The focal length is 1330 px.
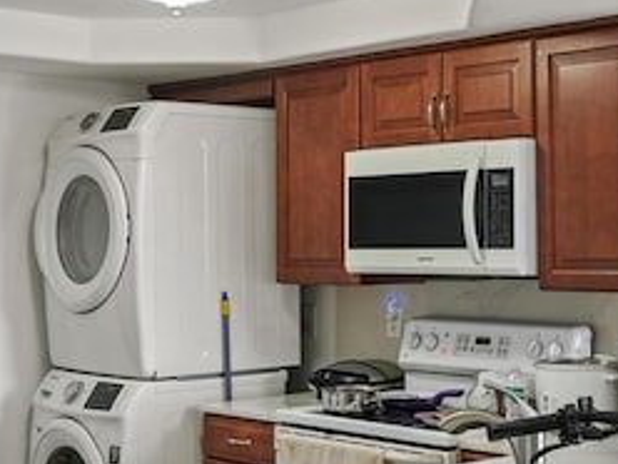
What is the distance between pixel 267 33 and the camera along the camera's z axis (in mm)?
4698

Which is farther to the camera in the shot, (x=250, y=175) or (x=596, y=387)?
(x=250, y=175)

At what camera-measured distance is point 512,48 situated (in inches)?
156

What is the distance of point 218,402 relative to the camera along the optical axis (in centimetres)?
476

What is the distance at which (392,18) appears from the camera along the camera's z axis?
4.22 meters

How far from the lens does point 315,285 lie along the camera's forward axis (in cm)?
512

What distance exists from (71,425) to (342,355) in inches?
42.4

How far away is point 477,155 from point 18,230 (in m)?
1.92

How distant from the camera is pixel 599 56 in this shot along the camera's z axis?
3.71 metres

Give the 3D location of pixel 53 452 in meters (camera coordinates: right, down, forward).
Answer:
(-0.92, 0.80, 4.84)

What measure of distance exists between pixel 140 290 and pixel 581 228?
1.60 metres

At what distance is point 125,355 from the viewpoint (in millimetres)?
4664

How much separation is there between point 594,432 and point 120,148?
2719 millimetres

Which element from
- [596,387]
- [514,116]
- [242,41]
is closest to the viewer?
[596,387]

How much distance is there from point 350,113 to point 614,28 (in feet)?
3.74

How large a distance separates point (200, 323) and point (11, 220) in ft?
2.75

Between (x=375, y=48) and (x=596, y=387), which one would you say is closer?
(x=596, y=387)

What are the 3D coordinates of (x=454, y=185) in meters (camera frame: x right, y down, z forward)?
(0.45, -0.14, 4.06)

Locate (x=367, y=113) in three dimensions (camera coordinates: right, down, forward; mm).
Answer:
(198, -393, 4477)

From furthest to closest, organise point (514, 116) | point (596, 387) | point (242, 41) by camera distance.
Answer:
point (242, 41)
point (514, 116)
point (596, 387)

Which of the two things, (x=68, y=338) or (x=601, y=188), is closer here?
(x=601, y=188)

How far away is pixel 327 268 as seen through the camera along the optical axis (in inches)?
185

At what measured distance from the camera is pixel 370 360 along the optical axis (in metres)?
4.94
